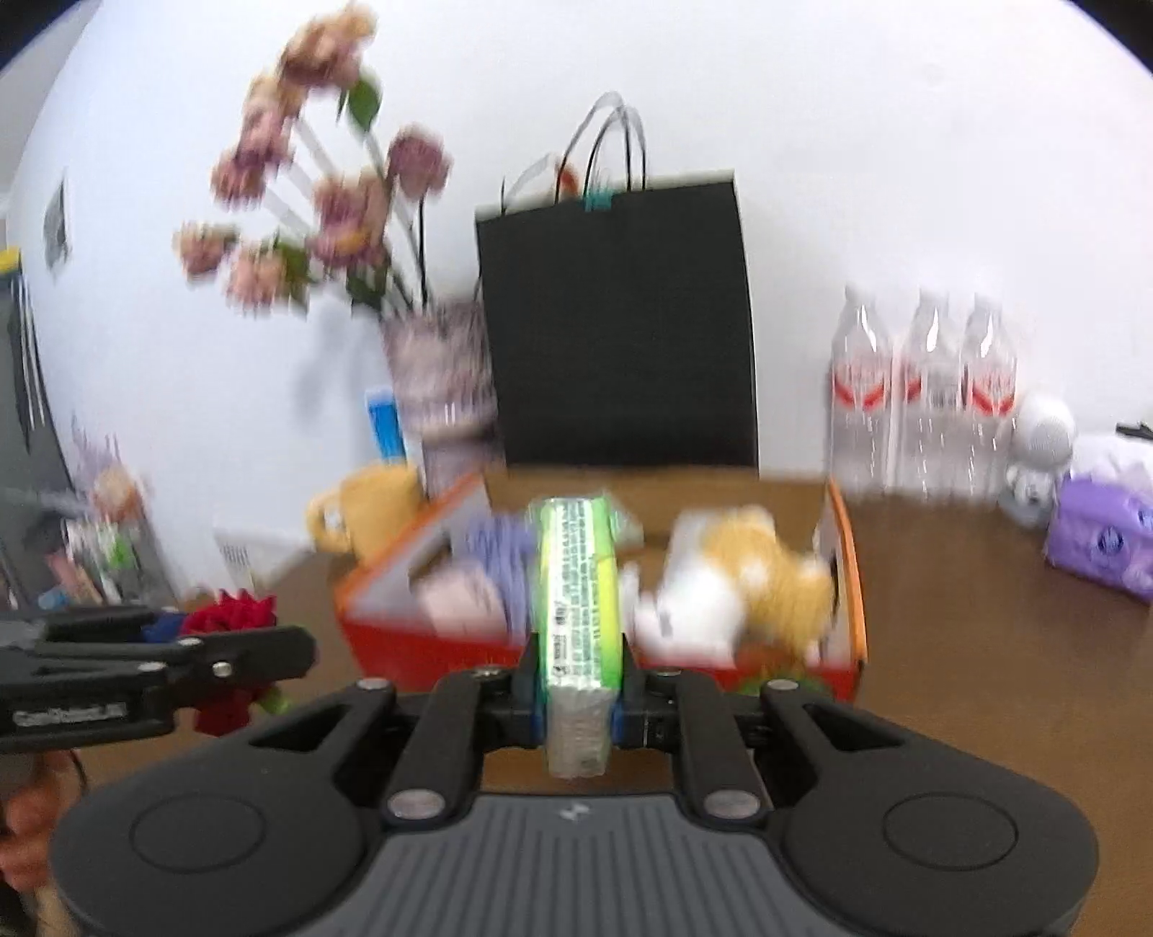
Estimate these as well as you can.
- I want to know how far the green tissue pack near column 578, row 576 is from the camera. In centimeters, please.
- 12.1 cm
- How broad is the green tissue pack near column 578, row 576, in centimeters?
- 1.7 cm
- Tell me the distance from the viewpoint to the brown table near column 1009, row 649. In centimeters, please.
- 28.3 cm
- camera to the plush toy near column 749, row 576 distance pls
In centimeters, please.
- 30.8 cm
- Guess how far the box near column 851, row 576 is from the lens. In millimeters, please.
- 283 mm
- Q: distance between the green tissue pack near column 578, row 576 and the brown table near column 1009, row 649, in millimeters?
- 358 mm
